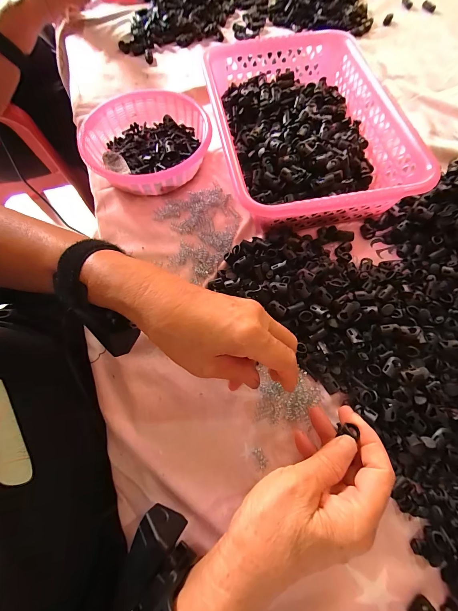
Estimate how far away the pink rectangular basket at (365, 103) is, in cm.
37.2
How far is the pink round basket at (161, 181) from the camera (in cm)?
39.0
